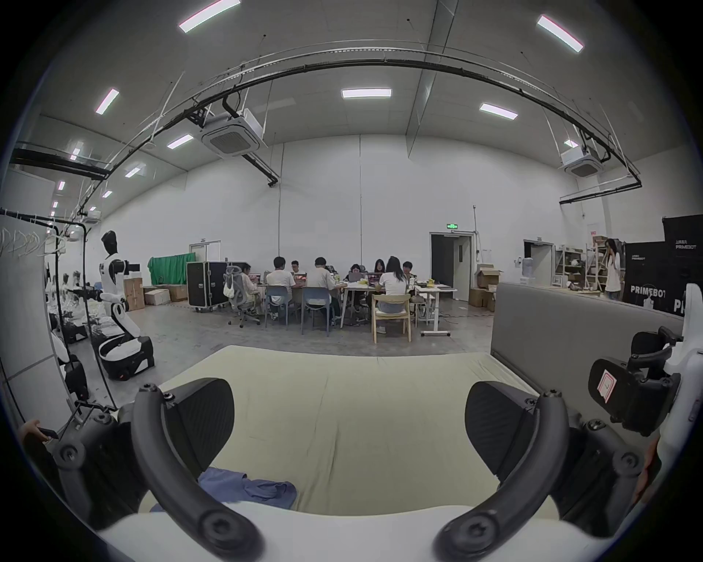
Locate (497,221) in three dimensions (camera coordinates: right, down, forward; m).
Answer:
(4.866, -2.030, 5.701)

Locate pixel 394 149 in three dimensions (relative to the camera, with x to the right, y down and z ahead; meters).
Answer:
(1.385, -4.295, 5.798)

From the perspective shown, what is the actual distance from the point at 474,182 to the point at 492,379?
6.96m

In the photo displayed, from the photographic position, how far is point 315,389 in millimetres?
946

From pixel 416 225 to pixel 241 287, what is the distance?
5.02 meters

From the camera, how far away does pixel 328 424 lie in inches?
27.31

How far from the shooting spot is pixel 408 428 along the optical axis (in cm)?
65.0

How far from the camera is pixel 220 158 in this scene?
20.356 feet

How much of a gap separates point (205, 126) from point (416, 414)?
4465 mm

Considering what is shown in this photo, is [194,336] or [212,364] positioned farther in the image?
[194,336]

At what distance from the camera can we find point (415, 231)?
19.538 ft

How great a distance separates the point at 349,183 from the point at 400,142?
2.29 metres

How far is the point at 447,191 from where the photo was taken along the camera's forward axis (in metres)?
5.78

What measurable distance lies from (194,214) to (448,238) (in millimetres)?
9700

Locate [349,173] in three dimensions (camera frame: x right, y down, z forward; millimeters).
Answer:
(-62, -3402, 5968)

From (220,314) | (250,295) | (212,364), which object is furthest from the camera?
(220,314)

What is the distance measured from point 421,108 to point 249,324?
20.213 feet

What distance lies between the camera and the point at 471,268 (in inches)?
235.77

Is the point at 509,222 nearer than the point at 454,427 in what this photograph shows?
No

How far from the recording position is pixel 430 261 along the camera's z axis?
5.98m

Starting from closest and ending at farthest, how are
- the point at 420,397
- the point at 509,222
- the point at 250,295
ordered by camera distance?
the point at 420,397 → the point at 250,295 → the point at 509,222

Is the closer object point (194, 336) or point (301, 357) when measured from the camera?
point (301, 357)

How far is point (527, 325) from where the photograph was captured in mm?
854
